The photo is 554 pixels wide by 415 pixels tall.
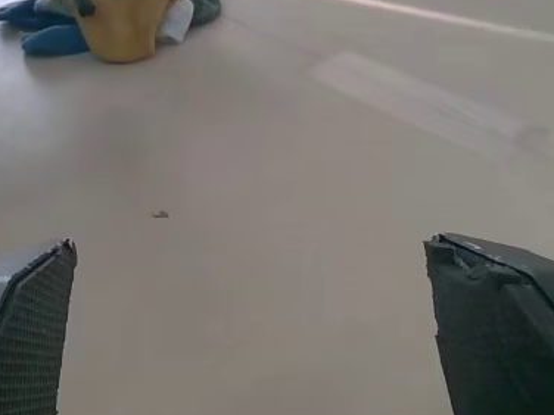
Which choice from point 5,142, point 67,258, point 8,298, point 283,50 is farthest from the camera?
point 283,50

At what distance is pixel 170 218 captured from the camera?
30.1 centimetres

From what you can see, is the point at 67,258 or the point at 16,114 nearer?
the point at 67,258

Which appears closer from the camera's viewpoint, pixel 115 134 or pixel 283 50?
pixel 115 134

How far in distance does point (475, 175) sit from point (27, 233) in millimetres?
249

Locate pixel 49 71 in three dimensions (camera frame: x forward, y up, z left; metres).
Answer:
(0.456, 0.112, 0.186)

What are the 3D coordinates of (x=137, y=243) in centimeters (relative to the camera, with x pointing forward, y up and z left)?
(28.5, -1.8, 6.9)

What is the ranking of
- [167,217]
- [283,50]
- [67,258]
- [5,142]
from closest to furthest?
[67,258] < [167,217] < [5,142] < [283,50]

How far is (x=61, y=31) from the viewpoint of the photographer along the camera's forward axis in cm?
47.4

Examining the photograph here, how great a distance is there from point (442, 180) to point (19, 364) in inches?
11.77

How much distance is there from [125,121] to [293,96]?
12.2 centimetres

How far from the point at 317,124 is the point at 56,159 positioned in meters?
0.170

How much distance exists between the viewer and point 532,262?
8.2cm

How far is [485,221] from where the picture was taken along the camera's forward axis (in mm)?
309

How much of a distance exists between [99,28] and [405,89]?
0.251 metres

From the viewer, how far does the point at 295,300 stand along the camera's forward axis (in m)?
0.258

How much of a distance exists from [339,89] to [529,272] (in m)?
0.366

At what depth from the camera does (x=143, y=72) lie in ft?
1.488

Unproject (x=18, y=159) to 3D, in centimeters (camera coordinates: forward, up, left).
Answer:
(34.7, 3.0, 16.2)

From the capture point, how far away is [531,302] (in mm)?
75

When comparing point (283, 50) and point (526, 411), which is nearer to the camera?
point (526, 411)

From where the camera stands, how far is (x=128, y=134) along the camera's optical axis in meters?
0.375

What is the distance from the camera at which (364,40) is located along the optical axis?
0.509 metres
